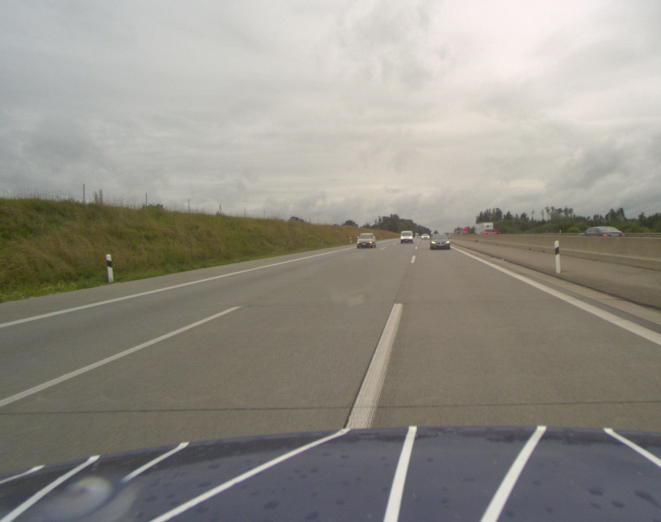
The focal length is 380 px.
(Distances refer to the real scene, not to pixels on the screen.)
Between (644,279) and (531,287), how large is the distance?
115 inches

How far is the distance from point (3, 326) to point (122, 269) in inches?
476

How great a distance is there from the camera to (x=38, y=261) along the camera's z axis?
17934 mm

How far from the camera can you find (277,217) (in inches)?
2032

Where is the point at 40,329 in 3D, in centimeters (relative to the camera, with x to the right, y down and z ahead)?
(-540, 128, 894)

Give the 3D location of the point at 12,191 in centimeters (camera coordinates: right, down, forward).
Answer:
(-1440, -338, 2149)

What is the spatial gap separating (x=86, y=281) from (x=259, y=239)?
23173 mm

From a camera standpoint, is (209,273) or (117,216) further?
(117,216)

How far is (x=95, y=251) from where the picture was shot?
21.3 metres

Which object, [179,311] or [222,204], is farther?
[222,204]

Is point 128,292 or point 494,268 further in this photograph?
point 494,268

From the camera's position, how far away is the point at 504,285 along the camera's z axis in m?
10.5

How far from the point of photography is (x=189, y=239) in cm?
2901

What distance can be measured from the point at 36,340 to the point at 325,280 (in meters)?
8.07

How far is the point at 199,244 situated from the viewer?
29.4 m

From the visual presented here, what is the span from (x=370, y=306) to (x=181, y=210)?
95.1 feet

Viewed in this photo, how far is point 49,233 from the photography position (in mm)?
20770

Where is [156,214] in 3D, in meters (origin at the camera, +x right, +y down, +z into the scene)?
(-11.47, -3.32, 29.54)

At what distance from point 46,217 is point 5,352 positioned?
1756cm

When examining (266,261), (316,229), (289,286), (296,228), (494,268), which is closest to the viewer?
(289,286)

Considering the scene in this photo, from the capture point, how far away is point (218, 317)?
28.8 feet

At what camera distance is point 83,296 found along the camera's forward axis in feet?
44.9

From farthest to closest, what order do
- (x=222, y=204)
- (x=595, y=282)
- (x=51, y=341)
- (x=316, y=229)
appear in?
(x=316, y=229)
(x=222, y=204)
(x=595, y=282)
(x=51, y=341)
